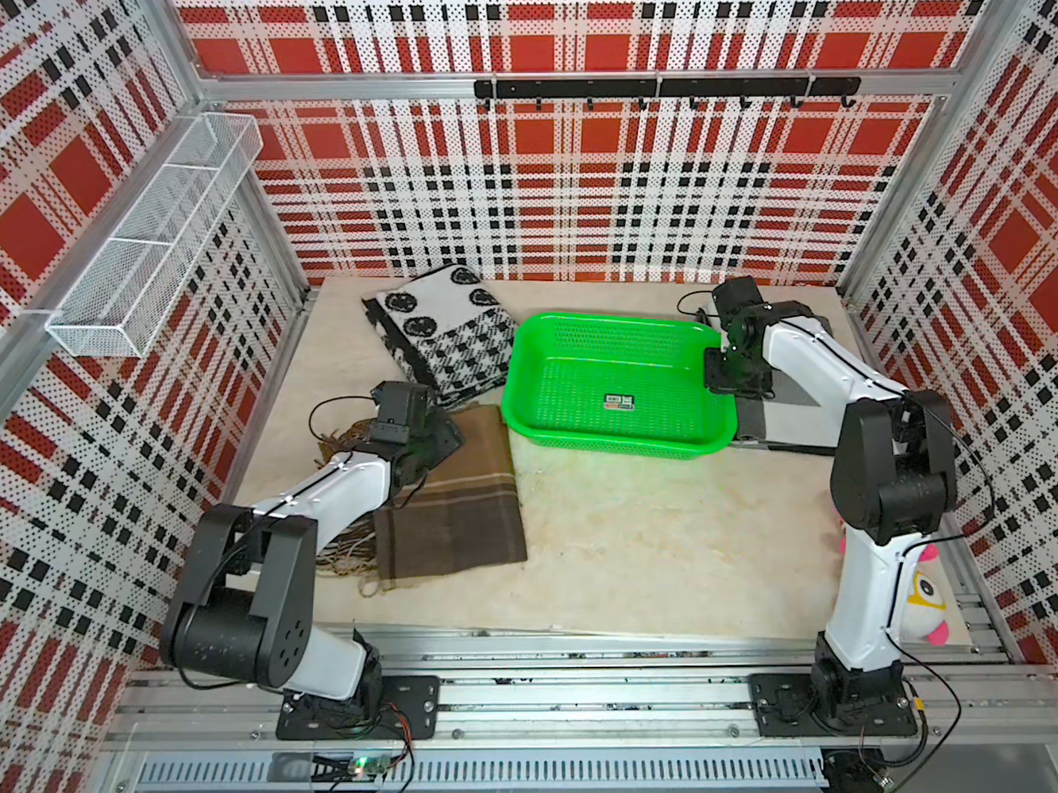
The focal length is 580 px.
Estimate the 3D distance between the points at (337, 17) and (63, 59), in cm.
34.1
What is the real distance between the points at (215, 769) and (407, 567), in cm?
31.0
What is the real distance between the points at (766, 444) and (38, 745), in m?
1.028
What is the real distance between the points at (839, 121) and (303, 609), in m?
1.048
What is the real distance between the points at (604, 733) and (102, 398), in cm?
76.6
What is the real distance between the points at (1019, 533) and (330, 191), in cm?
124.9
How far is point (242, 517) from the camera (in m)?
0.477
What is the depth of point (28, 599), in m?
0.631
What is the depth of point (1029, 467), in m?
0.815
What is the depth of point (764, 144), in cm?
102.7
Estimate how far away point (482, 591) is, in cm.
85.3
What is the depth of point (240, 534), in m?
0.488
